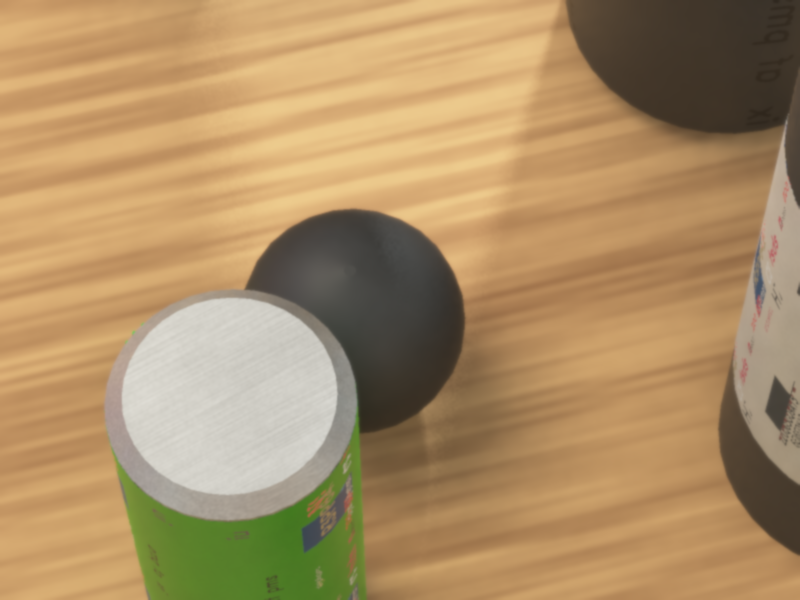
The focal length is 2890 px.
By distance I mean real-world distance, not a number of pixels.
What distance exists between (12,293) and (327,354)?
0.18 m

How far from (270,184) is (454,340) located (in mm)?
88

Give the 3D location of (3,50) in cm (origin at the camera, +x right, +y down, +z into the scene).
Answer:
(-10.9, -6.9, 79.4)

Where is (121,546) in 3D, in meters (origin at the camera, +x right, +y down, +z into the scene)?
(-0.070, 0.062, 0.730)

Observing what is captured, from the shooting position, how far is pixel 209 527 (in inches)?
23.54

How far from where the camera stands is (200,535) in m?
0.60

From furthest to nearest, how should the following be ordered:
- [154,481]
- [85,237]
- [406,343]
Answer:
[85,237] → [406,343] → [154,481]

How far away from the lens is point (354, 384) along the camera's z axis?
607mm

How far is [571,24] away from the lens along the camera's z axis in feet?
2.58

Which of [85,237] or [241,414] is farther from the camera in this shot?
[85,237]

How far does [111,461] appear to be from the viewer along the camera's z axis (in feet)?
2.43

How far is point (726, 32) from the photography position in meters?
0.73

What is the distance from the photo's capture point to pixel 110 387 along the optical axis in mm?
606

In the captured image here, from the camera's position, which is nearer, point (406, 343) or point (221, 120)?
point (406, 343)

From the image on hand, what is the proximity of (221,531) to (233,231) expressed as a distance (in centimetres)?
18.2

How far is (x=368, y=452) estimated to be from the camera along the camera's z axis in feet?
2.43

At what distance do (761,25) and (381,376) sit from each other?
13.1cm
